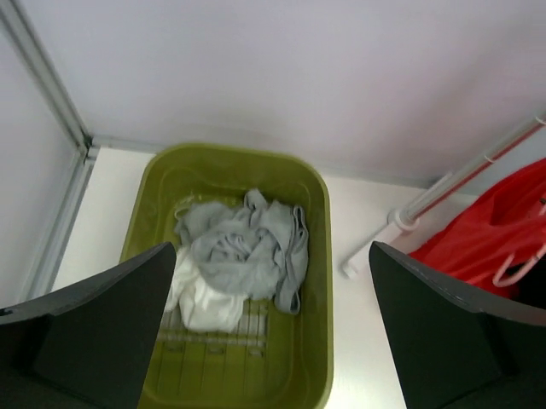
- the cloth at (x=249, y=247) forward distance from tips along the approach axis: 21 centimeters.
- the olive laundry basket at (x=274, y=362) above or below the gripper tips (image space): Below.
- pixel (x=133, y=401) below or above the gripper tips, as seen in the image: Below.
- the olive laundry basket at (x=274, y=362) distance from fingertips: 45 centimeters.
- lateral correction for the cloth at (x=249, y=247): Left.
